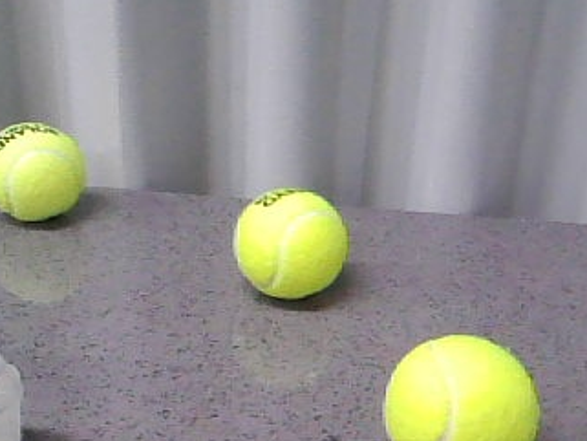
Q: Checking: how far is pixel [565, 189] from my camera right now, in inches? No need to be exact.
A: 27 in.
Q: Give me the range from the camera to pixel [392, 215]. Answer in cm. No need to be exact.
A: 67 cm.
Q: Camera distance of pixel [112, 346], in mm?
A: 488 mm.
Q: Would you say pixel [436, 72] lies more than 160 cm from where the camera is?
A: No.
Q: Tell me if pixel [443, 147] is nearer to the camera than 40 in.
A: Yes.
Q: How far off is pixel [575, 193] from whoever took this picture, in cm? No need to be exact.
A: 69 cm.
